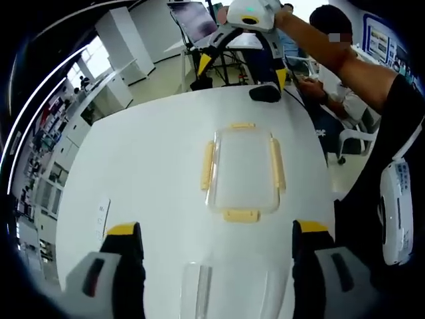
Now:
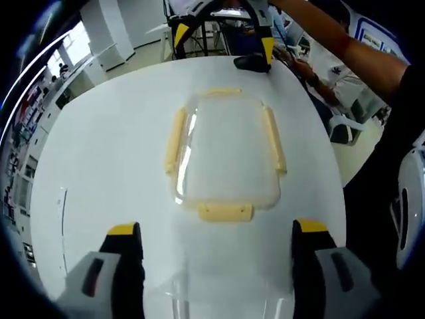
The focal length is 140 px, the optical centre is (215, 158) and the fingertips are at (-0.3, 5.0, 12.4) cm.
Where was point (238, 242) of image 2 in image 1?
[248, 236]
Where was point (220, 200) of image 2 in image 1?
[237, 208]
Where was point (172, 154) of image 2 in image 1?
[206, 176]
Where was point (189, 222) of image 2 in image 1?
[215, 223]
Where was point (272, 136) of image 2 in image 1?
[275, 163]
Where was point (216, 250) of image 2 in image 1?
[233, 241]
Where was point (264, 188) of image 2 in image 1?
[268, 199]
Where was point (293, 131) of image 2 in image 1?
[294, 157]
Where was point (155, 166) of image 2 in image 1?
[188, 183]
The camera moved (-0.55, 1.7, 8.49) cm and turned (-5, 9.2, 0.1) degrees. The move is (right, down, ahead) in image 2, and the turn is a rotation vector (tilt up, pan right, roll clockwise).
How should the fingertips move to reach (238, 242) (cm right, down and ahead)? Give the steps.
Match in image 1: (248, 236)
Lens distortion: too large to triangulate
Depth by eye ≈ 14.3 cm
Right of the camera ≈ 2.7 cm
Down from the camera ≈ 10.0 cm
From the fingertips = (right, down, depth) − fingertips = (2.7, 10.0, 14.3) − (-0.3, 5.0, 12.4) = (3.0, 5.0, 1.9) cm
Is that point where the fingertips would close? no
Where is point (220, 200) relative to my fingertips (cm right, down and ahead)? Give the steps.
Match in image 1: (237, 208)
Lens distortion: small
With the camera's turn undone = (237, 208) rotated by (5, -9.2, -0.1) degrees = (214, 194)
Shift in x = 214 − 220 = -6 px, too small to triangulate
Depth by eye ≈ 16.7 cm
Right of the camera ≈ 0.6 cm
Down from the camera ≈ 5.2 cm
From the fingertips = (right, down, depth) − fingertips = (0.6, 5.2, 16.7) − (-0.3, 5.0, 12.4) = (0.9, 0.2, 4.3) cm
Is that point where the fingertips would close? no
